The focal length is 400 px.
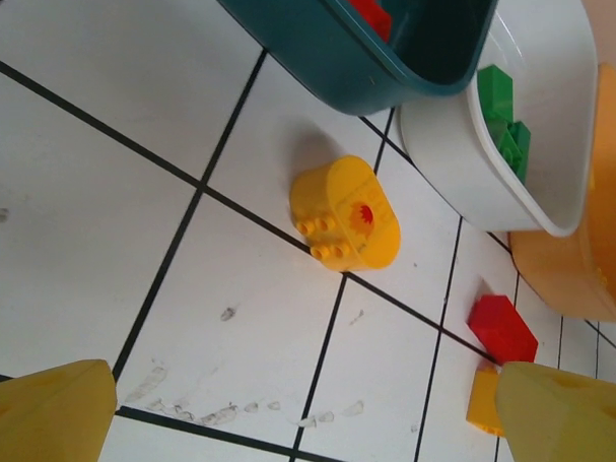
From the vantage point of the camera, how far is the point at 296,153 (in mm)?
226

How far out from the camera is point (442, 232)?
305 millimetres

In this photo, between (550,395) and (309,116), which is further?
(309,116)

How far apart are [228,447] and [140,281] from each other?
0.09 meters

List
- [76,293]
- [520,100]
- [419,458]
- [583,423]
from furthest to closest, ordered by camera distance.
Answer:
[520,100]
[419,458]
[76,293]
[583,423]

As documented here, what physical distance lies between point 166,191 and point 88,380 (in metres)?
0.11

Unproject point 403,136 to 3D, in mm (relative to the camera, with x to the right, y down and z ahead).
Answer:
(66, -65, 279)

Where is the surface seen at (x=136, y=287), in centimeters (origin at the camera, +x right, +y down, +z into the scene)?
(-7.1, 2.4, 16.5)

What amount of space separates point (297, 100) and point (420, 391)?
0.665ft

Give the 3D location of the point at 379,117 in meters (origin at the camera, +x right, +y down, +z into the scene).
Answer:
(0.048, -0.077, 0.274)

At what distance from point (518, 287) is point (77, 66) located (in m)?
0.37

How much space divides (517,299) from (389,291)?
0.17 m

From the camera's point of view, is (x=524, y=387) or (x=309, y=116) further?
(x=309, y=116)

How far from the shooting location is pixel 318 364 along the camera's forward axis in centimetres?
21.7

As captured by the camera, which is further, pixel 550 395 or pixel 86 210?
pixel 86 210

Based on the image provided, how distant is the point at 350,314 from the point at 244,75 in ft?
0.48

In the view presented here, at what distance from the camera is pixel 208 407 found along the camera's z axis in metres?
0.18

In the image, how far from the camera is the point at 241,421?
18.6 centimetres

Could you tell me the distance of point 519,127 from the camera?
13.00 inches

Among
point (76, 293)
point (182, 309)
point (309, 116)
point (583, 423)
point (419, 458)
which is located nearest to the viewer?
point (583, 423)

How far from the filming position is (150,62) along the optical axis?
18.0 cm

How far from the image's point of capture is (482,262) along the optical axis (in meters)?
0.34

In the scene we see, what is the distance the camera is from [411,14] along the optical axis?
11.68 inches
